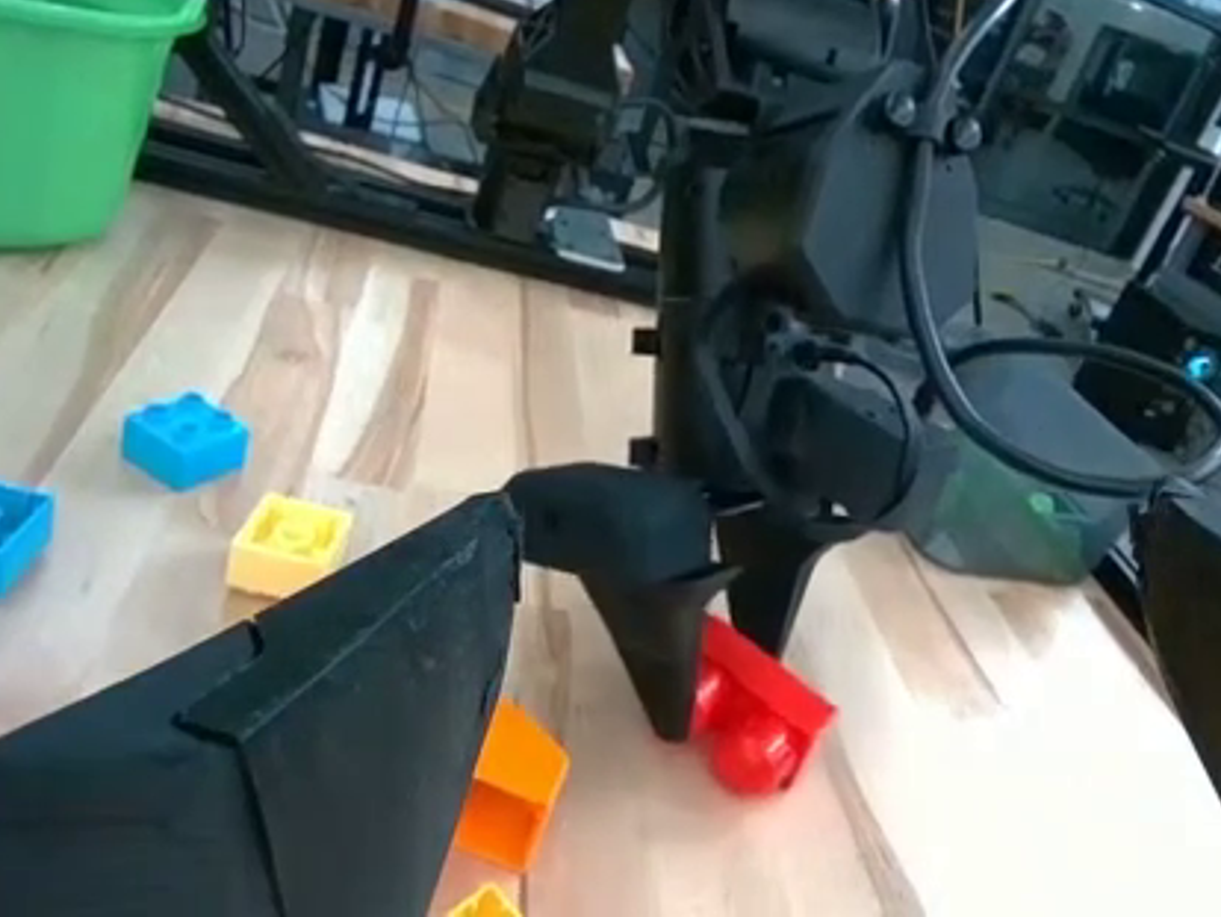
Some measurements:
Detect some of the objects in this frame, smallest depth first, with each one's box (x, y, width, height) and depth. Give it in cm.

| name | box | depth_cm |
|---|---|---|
| orange toy block | [454, 699, 115, 174] | 28.0 |
| yellow toy block | [227, 492, 127, 107] | 33.8 |
| blue toy block | [121, 392, 130, 97] | 37.1 |

